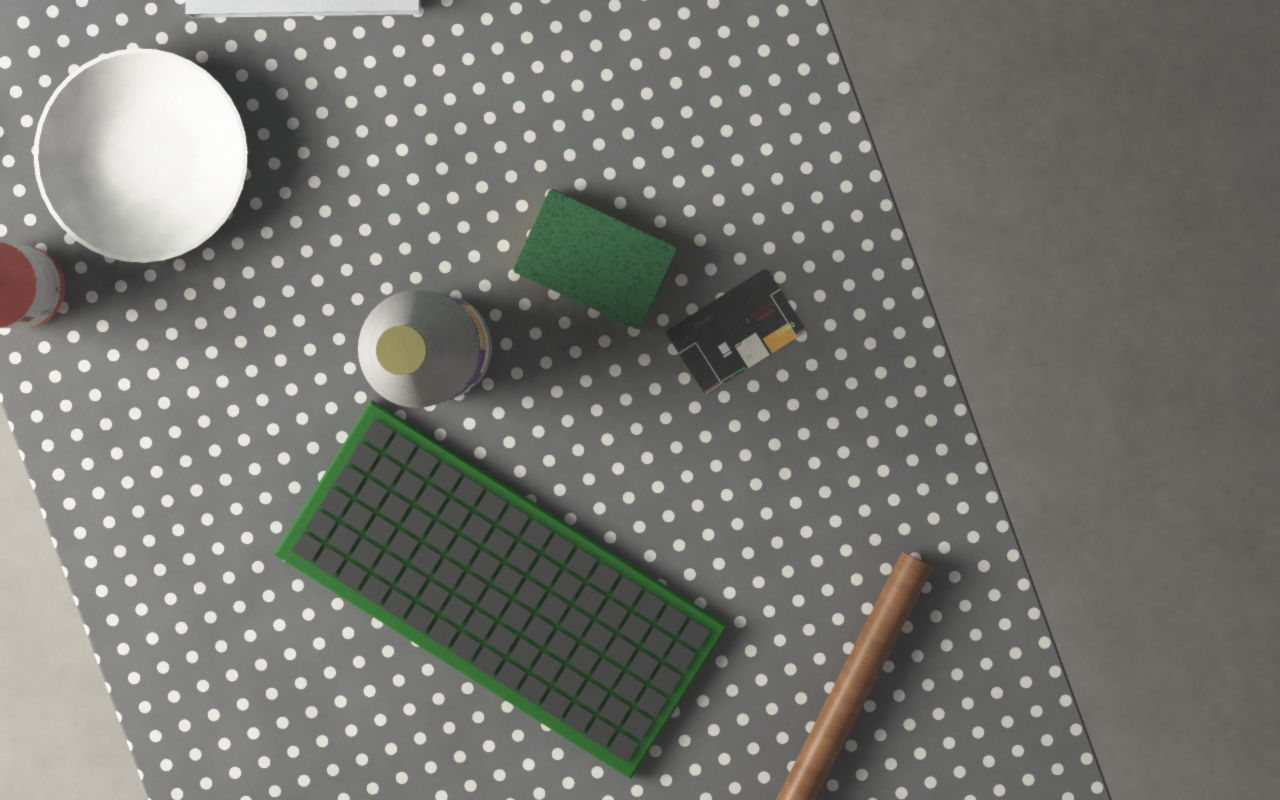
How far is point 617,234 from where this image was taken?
6.121 ft

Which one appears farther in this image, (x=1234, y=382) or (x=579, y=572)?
(x=1234, y=382)

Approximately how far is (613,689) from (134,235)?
18.44 inches

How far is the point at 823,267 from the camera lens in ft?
6.207

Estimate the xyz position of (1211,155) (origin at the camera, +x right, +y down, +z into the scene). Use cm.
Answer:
(55.2, -23.6, 255.9)

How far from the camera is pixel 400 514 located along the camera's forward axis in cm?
188.0

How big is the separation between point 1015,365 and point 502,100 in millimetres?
838

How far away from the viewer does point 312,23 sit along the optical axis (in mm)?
1887

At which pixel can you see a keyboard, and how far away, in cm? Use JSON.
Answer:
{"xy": [501, 589], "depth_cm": 188.4}

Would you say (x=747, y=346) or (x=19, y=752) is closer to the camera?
(x=747, y=346)

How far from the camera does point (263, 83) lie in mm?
1889

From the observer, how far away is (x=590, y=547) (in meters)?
1.883

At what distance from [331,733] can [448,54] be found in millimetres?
493

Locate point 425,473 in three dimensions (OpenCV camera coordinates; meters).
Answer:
(-0.152, 0.052, 1.879)

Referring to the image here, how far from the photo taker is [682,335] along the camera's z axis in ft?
6.209

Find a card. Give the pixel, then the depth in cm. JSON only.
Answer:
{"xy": [735, 331], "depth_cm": 189.2}

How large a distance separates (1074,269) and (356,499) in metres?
0.942

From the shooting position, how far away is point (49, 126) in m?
1.859
